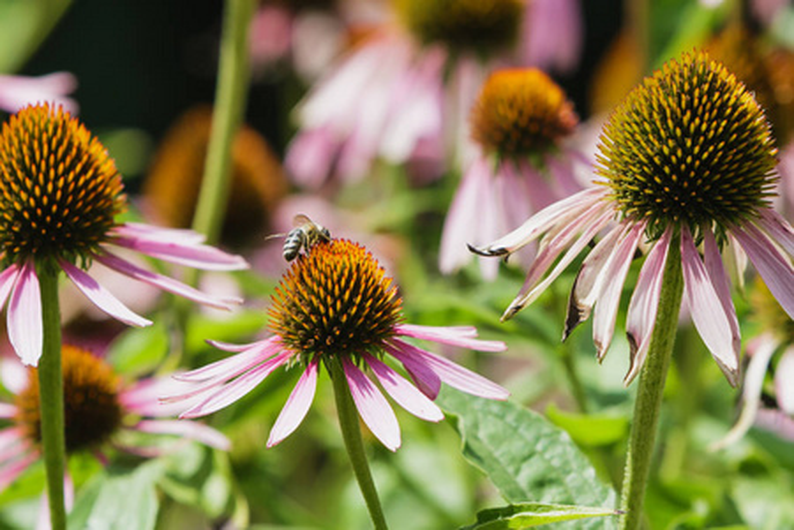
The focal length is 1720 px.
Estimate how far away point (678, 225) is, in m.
0.372
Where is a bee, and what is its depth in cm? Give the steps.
Location: (302, 235)
Edges: (284, 248), (322, 225)
Size in the image = sqrt((322 - 284)^2 + (248 - 225)^2) = 44 px
True size: about 1.1 cm
Depth = focal length * true size / size in the image = 1720 * 1.1 / 44 = 43.0 cm
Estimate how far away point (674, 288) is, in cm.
36.2
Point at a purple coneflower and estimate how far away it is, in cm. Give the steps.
Location: (344, 343)
Edges: (179, 378), (503, 347)
Size in the image = sqrt((503 - 179)^2 + (378 - 347)^2) = 325 px
True size: about 7.2 cm
Depth = focal length * true size / size in the image = 1720 * 7.2 / 325 = 38.1 cm
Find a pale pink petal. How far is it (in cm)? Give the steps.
Location: (646, 304)
Edges: (627, 386), (667, 228)
Size in the image = sqrt((667 - 627)^2 + (386 - 228)^2) = 163 px
True size: about 3.4 cm
Depth = focal length * true size / size in the image = 1720 * 3.4 / 163 = 35.9 cm
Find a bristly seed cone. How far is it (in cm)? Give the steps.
Location: (689, 149)
Edges: (611, 188), (763, 112)
Size in the image = sqrt((763 - 611)^2 + (188 - 112)^2) = 170 px
True size: about 3.8 cm
Depth = focal length * true size / size in the image = 1720 * 3.8 / 170 = 38.4 cm
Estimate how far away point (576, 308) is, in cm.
36.3
